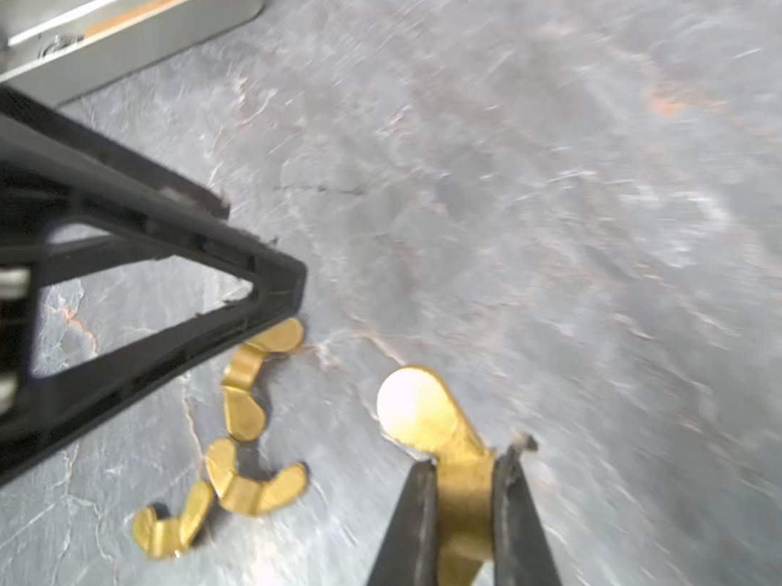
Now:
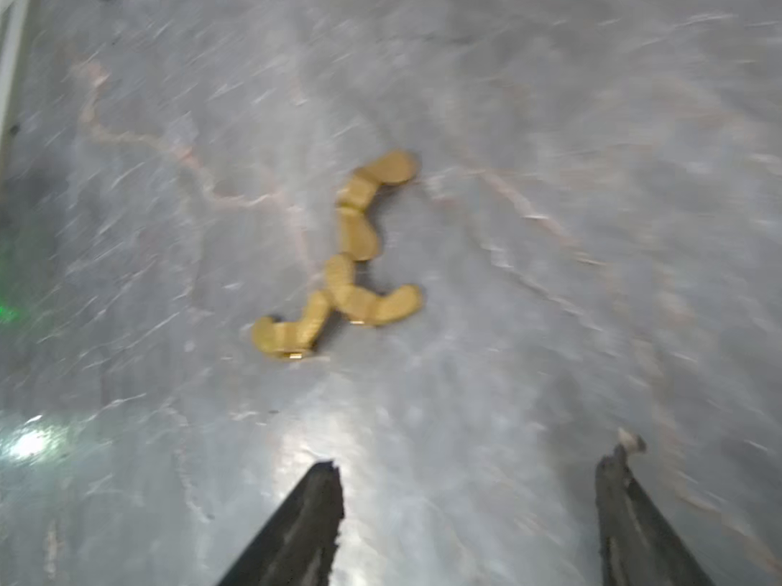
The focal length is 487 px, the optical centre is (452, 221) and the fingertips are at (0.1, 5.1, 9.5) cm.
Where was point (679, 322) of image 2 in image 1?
[548, 493]
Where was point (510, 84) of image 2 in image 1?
[398, 239]
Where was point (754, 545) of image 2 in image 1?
out of view
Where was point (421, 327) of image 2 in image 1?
[306, 509]
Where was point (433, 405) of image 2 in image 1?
out of view
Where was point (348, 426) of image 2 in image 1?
out of view
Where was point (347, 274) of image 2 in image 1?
[231, 460]
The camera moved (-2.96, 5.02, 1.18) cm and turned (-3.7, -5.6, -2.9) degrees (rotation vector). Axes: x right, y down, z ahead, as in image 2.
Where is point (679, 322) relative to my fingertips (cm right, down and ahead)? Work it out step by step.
In image 1: (548, 493)
Lens distortion: small, but non-square pixels can throw off triangulation
Estimated depth ≈ 16.6 cm
Right of the camera ≈ 7.7 cm
Down from the camera ≈ 3.2 cm
From the fingertips = (right, down, depth) − fingertips = (7.7, 3.2, 16.6) − (0.1, 5.1, 9.5) = (7.6, -1.9, 7.1) cm
Is that point where the fingertips would close? no
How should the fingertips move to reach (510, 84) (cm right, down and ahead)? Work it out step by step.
In image 1: (398, 239)
Lens distortion: small, but non-square pixels can throw off triangulation
Estimated depth ≈ 22.1 cm
Right of the camera ≈ 2.6 cm
Down from the camera ≈ -5.8 cm
From the fingertips = (right, down, depth) − fingertips = (2.6, -5.8, 22.1) − (0.1, 5.1, 9.5) = (2.5, -10.9, 12.6) cm
Is that point where the fingertips would close? no
